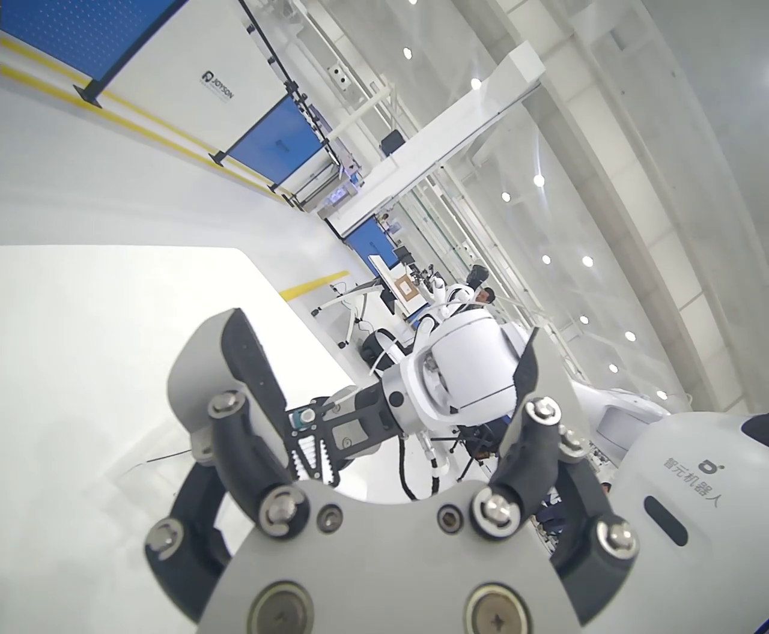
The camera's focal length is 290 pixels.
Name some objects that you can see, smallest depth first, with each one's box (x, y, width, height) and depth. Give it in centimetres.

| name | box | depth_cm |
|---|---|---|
| white partition panel | [109, 0, 177, 150] | 204.8 |
| brown cardboard box | [395, 274, 24, 27] | 275.5 |
| black office chair | [360, 328, 53, 43] | 277.2 |
| blue partition panel | [229, 95, 93, 89] | 328.3 |
| white desk | [311, 255, 117, 93] | 411.8 |
| blue partition panel | [344, 217, 54, 59] | 542.6 |

